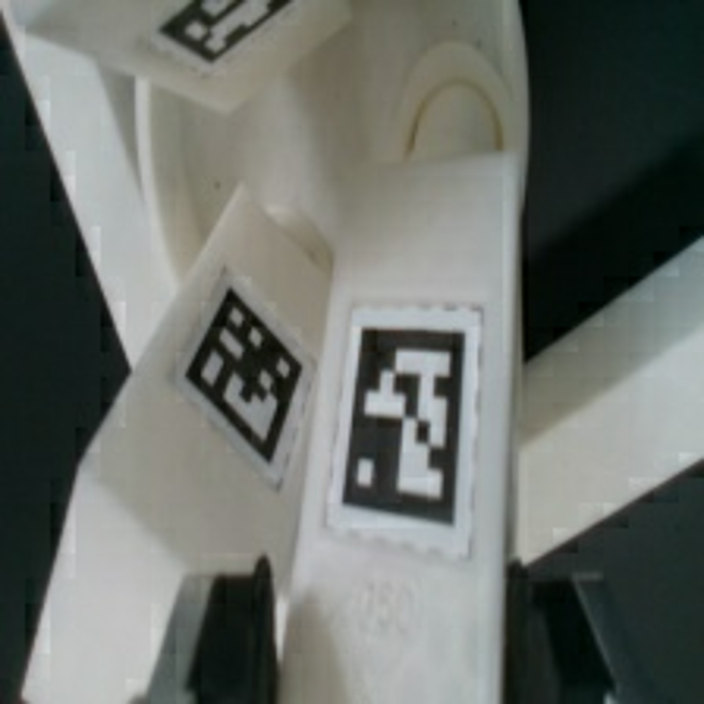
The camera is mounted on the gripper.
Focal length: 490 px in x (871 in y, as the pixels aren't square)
For the surface at x=523, y=48 and the surface at x=205, y=334, whose distance to the camera is larger?
A: the surface at x=523, y=48
B: the surface at x=205, y=334
A
I need to know which is nearer the camera, the surface at x=589, y=265 or the surface at x=281, y=397.
A: the surface at x=589, y=265
B: the surface at x=281, y=397
B
From the camera's point of view, which is nearer: the surface at x=95, y=513 or the surface at x=513, y=108?
A: the surface at x=513, y=108
B: the surface at x=95, y=513
B
what is distance of the surface at x=469, y=121 to the camera
A: 14.0 centimetres
B: 7.3 centimetres
A
